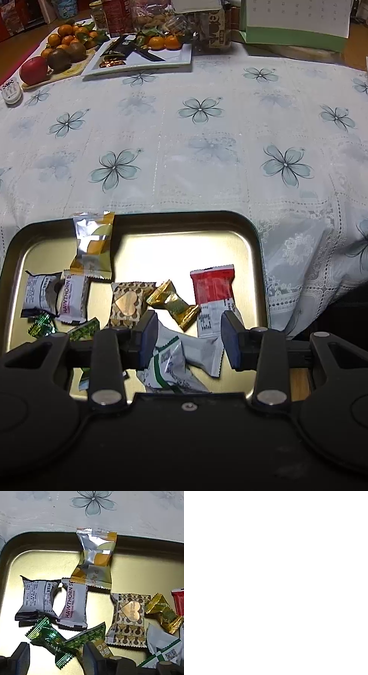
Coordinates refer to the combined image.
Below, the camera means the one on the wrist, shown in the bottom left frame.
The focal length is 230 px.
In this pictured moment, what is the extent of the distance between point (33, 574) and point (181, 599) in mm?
201

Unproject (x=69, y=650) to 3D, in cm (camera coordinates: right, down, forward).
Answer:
(-2.4, 7.5, 24.6)

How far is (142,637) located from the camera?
26.2 centimetres

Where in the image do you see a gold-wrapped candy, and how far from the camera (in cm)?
[164, 613], 27.2 cm

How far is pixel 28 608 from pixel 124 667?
0.19 metres

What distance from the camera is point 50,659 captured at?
250mm

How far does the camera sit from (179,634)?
275 millimetres

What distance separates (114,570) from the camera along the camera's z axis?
0.31 meters

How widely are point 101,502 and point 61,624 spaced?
22.1cm

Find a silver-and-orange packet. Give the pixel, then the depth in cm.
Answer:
[96,559], 28.1 cm

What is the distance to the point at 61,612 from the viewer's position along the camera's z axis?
0.27 meters

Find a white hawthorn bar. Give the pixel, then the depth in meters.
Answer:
[75,606], 0.273 meters

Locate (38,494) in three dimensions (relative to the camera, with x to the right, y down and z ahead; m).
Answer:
(-0.090, -0.157, 0.372)

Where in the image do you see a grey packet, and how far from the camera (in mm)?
(36, 598), 265 mm

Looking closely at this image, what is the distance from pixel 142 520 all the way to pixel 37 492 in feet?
0.61

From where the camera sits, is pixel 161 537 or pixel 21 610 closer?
pixel 21 610

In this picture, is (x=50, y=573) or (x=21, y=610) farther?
(x=50, y=573)

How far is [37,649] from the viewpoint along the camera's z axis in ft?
0.83

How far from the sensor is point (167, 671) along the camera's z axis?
3.52 inches

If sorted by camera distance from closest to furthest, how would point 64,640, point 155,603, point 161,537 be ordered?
point 64,640 < point 155,603 < point 161,537

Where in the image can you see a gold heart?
(132, 617)

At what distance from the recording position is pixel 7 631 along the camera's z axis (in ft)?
0.84
